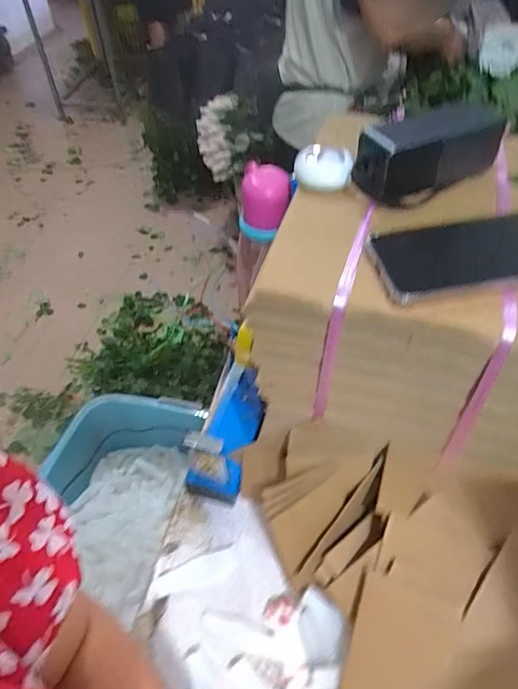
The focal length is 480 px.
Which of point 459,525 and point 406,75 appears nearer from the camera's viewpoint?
point 459,525

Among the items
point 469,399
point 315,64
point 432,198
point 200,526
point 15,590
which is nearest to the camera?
point 15,590

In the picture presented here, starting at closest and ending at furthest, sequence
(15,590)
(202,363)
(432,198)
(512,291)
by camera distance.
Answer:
1. (15,590)
2. (512,291)
3. (432,198)
4. (202,363)

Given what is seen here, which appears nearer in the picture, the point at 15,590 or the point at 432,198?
the point at 15,590

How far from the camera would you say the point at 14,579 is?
0.705ft

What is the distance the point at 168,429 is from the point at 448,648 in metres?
1.01

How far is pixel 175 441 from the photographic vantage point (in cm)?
134.2

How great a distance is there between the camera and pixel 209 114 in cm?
249.5

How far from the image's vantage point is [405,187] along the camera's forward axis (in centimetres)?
45.0

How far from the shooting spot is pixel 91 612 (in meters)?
0.34

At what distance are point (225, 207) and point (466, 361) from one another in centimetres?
249.8

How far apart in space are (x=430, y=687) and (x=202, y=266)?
225.4 centimetres

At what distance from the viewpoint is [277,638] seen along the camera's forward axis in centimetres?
46.8

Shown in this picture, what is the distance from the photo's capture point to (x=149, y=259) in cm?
262.6

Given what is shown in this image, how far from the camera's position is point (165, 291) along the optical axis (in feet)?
7.81

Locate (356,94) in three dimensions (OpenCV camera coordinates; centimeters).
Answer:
(27.3, -70.2, 135.5)

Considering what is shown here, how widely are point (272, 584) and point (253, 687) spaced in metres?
0.09

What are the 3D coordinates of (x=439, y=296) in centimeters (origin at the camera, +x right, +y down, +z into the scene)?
(13.7, -3.7, 36.7)

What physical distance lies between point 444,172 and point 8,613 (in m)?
0.47

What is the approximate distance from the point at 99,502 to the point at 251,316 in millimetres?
975

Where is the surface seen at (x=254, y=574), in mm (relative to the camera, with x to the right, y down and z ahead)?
(-5, 249, 520)

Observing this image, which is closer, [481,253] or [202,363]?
[481,253]

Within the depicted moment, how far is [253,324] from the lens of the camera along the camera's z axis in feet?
1.39
